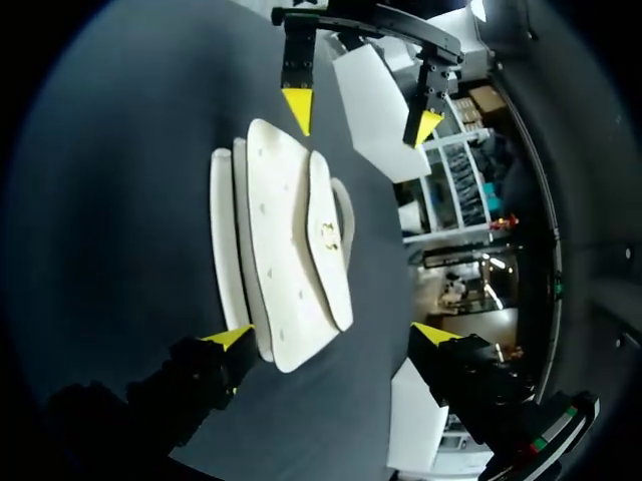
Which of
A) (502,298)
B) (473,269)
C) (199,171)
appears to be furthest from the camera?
(473,269)

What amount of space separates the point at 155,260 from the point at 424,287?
15.970 feet

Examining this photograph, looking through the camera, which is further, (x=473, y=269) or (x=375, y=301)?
(x=473, y=269)

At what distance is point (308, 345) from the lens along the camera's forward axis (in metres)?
0.163

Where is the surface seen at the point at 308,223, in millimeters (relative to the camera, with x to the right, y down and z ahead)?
(-20, -22, 182)

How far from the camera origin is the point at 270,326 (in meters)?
0.135

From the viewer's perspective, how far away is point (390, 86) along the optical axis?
39.5cm

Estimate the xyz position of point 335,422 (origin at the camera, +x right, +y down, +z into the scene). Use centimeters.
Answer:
(0.6, 27.2, 25.4)

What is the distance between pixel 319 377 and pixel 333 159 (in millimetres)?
361

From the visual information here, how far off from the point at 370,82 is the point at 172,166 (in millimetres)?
524

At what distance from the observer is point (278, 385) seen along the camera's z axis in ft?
0.635

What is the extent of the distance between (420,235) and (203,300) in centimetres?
246.0

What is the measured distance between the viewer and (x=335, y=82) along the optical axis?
46.4cm

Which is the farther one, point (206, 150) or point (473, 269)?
point (473, 269)

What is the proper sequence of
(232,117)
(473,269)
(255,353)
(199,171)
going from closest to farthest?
(255,353), (199,171), (232,117), (473,269)

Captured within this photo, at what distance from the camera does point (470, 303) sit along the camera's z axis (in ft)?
11.744

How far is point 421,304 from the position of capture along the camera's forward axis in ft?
14.240

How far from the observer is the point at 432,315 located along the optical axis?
4.167m

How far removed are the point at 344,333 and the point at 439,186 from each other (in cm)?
261.6

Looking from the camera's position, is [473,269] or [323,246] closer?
[323,246]

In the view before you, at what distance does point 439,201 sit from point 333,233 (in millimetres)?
2577

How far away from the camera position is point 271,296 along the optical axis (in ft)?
0.462

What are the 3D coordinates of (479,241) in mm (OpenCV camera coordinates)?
(1879, -109, 2229)
